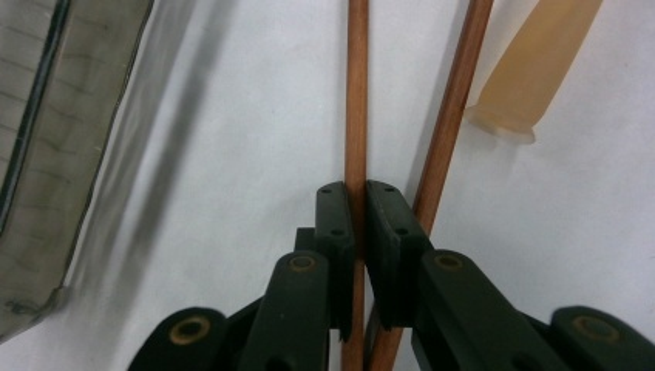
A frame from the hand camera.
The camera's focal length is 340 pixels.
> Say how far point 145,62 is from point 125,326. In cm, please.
9.0cm
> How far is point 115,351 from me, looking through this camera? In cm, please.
11.5cm
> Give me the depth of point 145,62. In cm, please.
11.0cm
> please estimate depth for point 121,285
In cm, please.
11.4cm
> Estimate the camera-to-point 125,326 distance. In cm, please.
11.5cm
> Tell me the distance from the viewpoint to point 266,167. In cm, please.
11.0cm
